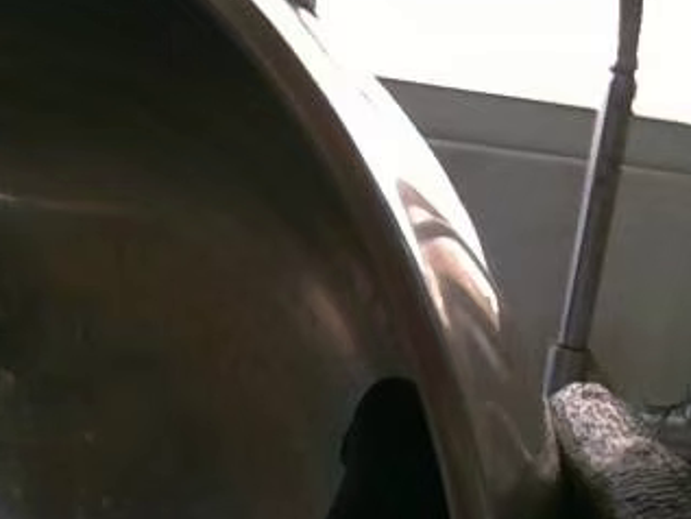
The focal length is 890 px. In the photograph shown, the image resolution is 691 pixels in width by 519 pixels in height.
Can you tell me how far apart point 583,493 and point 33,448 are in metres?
0.092

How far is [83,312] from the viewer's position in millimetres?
131

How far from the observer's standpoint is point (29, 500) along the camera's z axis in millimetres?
134

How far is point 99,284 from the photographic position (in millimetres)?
130

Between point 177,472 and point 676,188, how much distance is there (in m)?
0.459

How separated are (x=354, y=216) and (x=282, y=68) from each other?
1.2cm

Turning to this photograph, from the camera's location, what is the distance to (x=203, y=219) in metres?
0.118

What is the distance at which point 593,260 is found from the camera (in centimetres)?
41.9

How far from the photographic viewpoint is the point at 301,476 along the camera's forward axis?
0.113 m

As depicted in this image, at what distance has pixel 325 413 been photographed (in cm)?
11.1

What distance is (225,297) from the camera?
0.391 feet

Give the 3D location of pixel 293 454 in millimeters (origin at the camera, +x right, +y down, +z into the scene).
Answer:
(-7, 25, 114)

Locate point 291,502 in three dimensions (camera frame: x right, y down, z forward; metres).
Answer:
(-0.007, 0.032, 0.114)

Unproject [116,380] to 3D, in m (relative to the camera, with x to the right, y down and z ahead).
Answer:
(-0.033, 0.018, 0.129)

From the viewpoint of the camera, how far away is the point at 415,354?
61 millimetres

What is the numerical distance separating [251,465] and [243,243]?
3.0cm

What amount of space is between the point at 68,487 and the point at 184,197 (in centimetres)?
4.8
